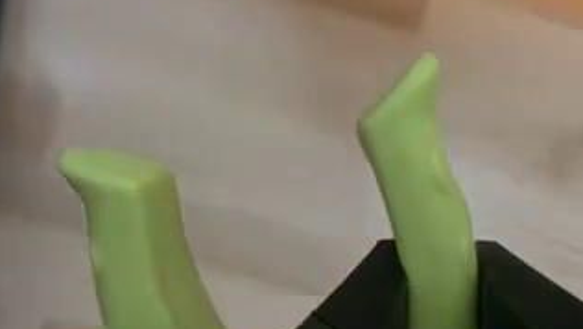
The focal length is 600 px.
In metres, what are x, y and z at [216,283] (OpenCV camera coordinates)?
(-0.039, 0.065, 0.335)

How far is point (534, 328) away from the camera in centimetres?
6.8

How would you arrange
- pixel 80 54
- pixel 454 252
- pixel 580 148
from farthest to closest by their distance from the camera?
1. pixel 80 54
2. pixel 580 148
3. pixel 454 252

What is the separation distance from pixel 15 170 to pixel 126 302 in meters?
0.26

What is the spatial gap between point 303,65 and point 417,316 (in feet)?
0.74

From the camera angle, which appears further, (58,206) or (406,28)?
(58,206)

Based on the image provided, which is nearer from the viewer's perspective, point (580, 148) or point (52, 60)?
point (580, 148)

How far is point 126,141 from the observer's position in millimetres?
327

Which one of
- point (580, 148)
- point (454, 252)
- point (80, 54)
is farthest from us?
point (80, 54)

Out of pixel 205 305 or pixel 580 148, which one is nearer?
pixel 205 305

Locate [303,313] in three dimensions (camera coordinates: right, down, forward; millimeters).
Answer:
(8, 82, 332)

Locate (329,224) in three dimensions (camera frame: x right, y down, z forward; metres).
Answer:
(0.021, 0.032, 0.320)

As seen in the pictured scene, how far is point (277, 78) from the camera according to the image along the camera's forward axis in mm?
310

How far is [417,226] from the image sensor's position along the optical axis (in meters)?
0.10

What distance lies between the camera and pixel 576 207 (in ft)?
0.98

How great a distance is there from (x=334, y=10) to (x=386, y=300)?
240 mm

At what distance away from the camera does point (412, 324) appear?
0.10 metres

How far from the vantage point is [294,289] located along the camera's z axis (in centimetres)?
33.0

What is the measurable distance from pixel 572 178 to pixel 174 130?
21.0 cm

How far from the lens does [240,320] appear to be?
33.7cm

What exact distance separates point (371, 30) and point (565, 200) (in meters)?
0.14

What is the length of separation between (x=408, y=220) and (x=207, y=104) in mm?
233

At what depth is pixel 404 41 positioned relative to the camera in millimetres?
297
